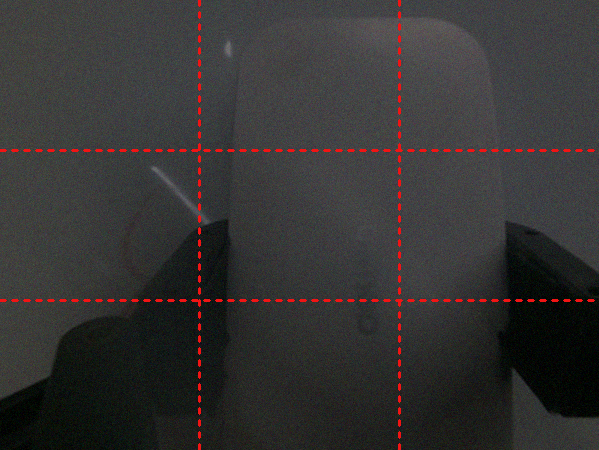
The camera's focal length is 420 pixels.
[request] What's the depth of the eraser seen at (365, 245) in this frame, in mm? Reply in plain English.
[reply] The range from the camera to the eraser seen at (365, 245) is 88 mm.
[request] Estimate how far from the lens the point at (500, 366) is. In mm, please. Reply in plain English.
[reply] In this image, the depth of the point at (500, 366) is roughly 84 mm.
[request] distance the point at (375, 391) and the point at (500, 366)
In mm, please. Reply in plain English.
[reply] The point at (500, 366) lies at a distance from the point at (375, 391) of about 27 mm.
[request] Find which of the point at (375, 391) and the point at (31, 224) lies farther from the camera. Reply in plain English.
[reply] Given the point at (375, 391) and the point at (31, 224), the farther one from the lens is the point at (31, 224).
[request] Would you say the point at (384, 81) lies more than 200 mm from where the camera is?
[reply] Nope.
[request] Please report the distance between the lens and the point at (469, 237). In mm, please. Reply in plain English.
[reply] The depth of the point at (469, 237) is 87 mm.
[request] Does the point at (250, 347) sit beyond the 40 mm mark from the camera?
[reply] Yep.
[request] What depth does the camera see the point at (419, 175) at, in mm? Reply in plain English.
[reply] Seen from the camera, the point at (419, 175) lies at a depth of 91 mm.
